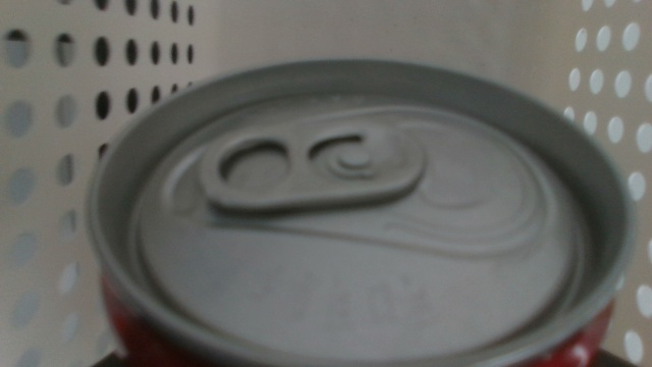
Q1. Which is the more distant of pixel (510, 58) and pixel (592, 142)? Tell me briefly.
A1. From the camera's viewpoint, the farther of pixel (510, 58) and pixel (592, 142) is pixel (510, 58).

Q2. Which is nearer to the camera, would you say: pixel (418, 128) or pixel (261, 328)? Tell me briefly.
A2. The nearer to the camera, of pixel (418, 128) and pixel (261, 328), is pixel (261, 328).

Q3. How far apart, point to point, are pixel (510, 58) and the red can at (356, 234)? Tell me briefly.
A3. The 3D distance between pixel (510, 58) and the red can at (356, 234) comes to 13.5 cm.

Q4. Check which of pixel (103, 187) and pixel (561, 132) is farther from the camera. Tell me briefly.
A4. Comparing pixel (103, 187) with pixel (561, 132), the object at greater depth is pixel (561, 132).

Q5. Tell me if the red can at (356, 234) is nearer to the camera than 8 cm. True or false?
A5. false

